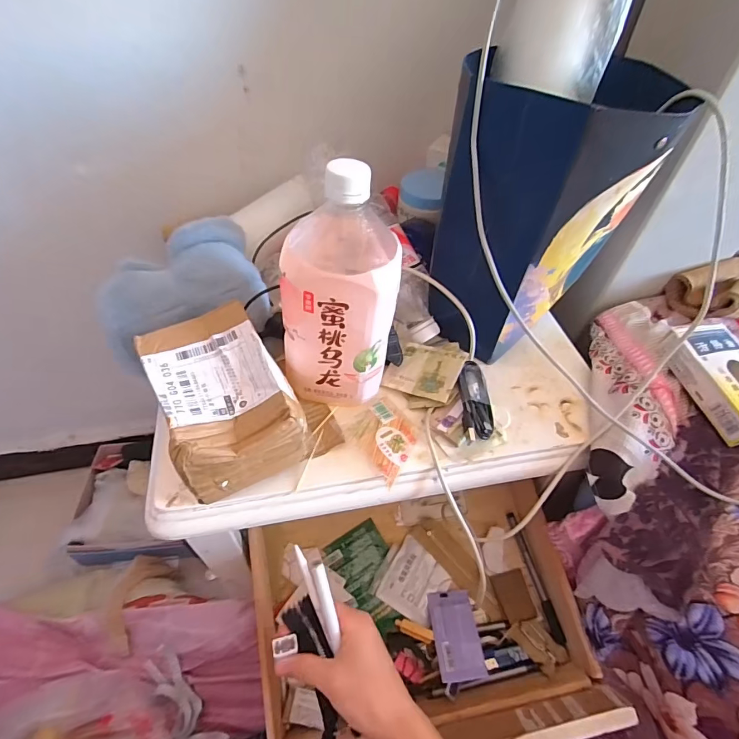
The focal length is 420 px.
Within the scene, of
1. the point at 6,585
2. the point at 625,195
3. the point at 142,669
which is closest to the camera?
the point at 625,195

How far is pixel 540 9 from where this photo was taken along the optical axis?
36.7 cm

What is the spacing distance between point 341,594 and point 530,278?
0.404 meters

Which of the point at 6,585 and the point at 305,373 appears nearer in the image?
the point at 305,373

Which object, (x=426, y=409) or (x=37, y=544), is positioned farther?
(x=37, y=544)

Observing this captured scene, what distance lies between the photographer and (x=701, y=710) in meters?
0.356

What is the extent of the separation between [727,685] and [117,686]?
0.680 meters

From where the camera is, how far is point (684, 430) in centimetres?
39.6

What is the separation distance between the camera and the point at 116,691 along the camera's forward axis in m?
0.556

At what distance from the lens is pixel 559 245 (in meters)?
0.355

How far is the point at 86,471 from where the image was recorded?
0.803 metres

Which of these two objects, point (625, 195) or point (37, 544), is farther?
point (37, 544)

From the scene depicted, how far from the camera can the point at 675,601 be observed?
0.365 m

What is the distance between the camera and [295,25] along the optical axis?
442mm

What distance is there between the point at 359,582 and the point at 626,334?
1.398 ft

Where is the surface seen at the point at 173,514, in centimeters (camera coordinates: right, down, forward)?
(-15.6, 11.5, 33.7)

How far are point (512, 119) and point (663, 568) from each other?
15.81 inches

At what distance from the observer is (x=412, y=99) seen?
497 mm

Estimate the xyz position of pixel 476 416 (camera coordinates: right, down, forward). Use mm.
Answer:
(95, 42, 380)

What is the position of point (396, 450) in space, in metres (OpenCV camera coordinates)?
(0.024, 0.072, 0.375)

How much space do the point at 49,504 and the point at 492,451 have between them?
2.666 feet

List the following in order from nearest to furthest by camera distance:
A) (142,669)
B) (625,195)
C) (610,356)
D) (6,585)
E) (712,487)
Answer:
(625,195) → (712,487) → (610,356) → (142,669) → (6,585)

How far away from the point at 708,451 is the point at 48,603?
2.930 feet
